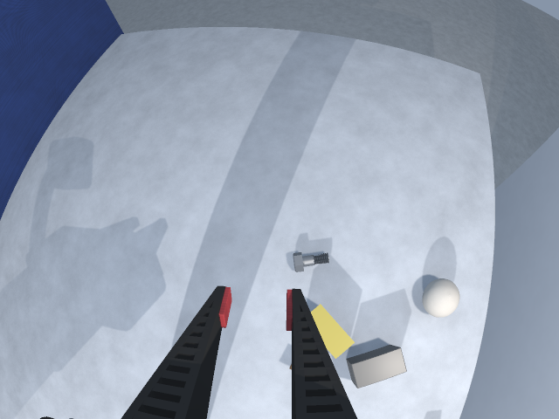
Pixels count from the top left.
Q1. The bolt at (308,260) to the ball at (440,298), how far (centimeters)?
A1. Approximately 19.2 centimeters.

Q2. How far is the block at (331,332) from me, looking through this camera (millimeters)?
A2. Close to 332 millimeters.

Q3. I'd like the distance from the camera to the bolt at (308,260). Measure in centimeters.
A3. Looks like 39.8 centimeters.

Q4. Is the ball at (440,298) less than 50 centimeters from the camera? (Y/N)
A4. Y

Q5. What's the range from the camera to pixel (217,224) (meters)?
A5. The camera is 0.455 meters from pixel (217,224).

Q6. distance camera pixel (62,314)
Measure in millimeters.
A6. Roughly 418 millimeters from the viewpoint.

